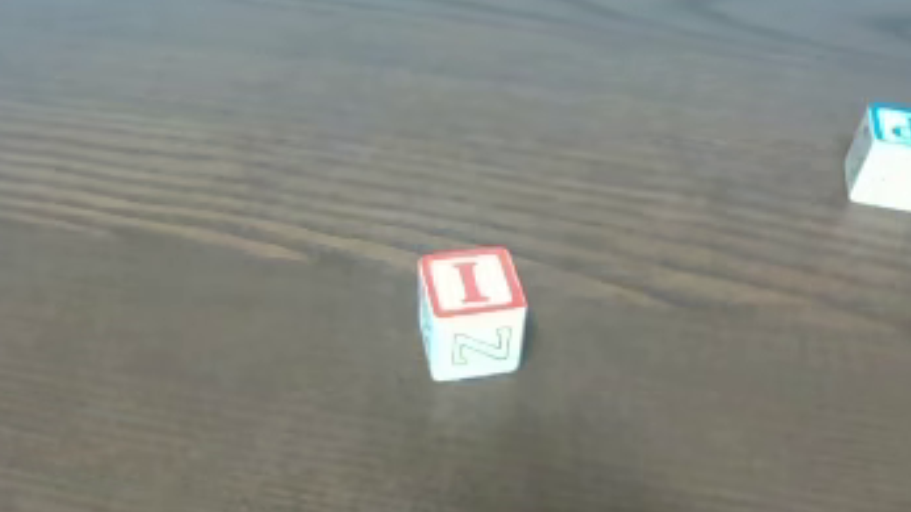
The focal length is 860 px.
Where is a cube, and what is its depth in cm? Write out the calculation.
Position in the image: (471, 303)
Edge pixels: (465, 249), (480, 375)
Size in pixels = √((480 - 465)² + (375 - 249)²) = 127 px
Actual size ≈ 4.1 cm
Distance from the camera = focal length × actual size / size in pixels = 860 × 4.1 / 127 = 27.8 cm
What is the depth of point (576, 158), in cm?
37.1
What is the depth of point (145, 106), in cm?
38.0
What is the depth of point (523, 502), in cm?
25.4
